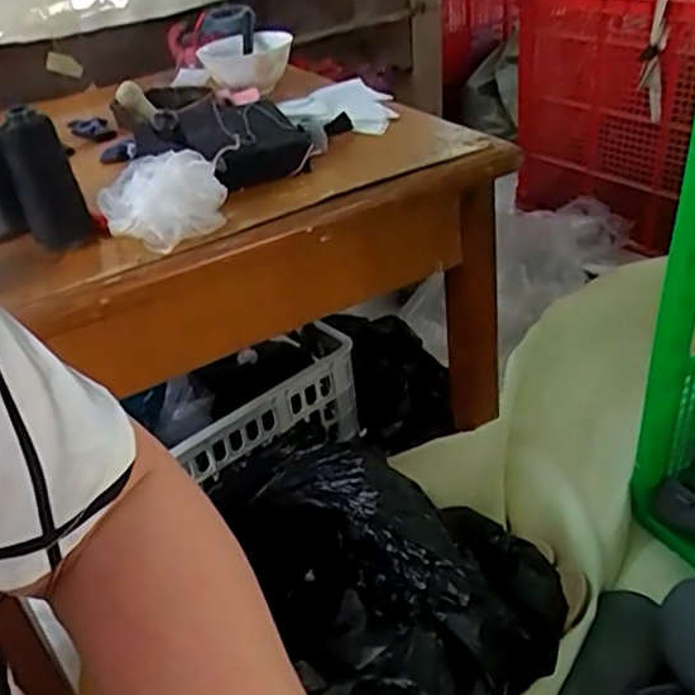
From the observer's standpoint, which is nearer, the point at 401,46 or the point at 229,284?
the point at 229,284

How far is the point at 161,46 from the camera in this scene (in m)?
1.091

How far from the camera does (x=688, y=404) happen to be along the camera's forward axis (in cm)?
94.4

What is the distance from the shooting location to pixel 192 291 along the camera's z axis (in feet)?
1.930

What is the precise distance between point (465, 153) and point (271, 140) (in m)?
0.183

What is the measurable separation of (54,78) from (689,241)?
90.4 centimetres

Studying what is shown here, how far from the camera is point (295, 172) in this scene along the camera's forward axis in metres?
0.669

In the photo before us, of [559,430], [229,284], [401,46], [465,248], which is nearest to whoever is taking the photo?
[229,284]

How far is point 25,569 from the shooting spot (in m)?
0.290

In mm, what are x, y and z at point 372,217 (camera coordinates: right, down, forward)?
(22, -116, 644)

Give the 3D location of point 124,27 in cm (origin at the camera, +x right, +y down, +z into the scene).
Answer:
(-34.4, -49.4, 111.1)

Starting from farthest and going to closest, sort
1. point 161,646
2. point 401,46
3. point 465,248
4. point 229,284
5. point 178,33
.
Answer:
point 401,46, point 178,33, point 465,248, point 229,284, point 161,646

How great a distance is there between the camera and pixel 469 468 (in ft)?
2.826

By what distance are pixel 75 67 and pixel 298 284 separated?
0.697 m

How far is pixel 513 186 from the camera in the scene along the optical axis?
1.869m

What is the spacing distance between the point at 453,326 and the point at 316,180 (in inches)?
9.69

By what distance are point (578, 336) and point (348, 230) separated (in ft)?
2.500

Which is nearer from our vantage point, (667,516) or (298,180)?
(298,180)

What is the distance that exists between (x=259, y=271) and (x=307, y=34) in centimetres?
96.4

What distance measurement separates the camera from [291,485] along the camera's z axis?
73.3cm

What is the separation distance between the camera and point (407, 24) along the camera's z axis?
1414 mm

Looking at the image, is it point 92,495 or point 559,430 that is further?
point 559,430

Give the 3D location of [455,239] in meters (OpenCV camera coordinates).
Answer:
(0.109, -0.109, 0.725)
